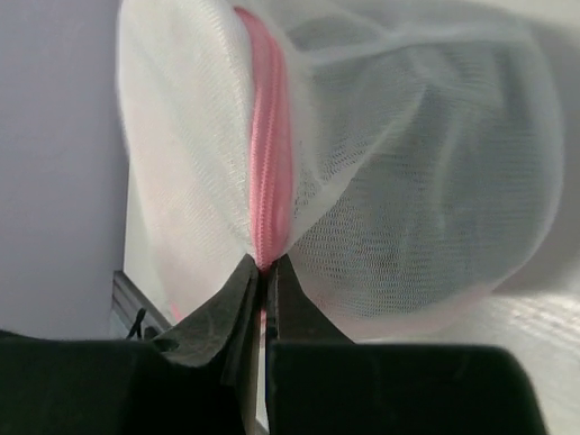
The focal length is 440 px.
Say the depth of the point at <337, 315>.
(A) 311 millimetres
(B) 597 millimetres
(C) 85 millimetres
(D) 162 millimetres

(D)

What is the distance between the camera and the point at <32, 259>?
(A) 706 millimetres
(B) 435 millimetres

(A)

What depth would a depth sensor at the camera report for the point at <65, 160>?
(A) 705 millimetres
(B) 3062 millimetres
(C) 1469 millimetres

(A)

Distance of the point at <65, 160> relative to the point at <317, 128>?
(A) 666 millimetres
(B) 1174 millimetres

(A)

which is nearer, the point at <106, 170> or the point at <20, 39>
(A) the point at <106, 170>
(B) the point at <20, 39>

(B)

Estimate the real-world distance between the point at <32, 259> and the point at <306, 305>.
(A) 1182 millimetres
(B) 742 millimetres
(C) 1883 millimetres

(B)

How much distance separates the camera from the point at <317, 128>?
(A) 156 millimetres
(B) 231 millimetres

(A)

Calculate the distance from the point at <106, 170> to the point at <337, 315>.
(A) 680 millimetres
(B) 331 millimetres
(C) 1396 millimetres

(A)

